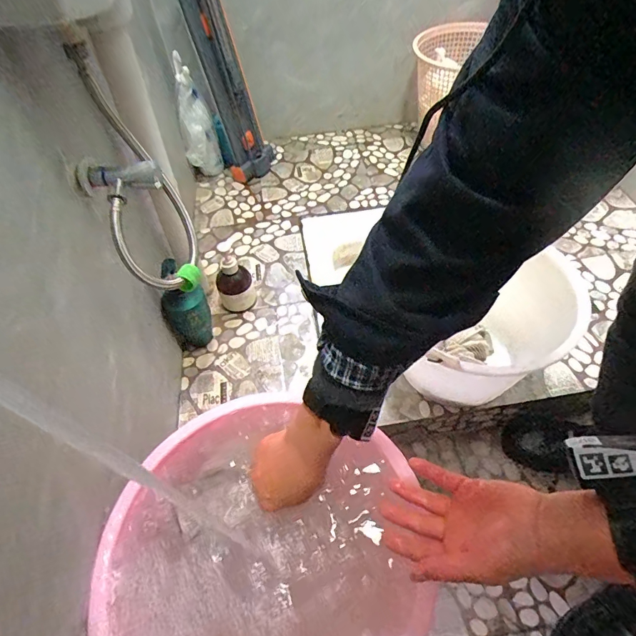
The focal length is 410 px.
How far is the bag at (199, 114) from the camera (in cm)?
102.8
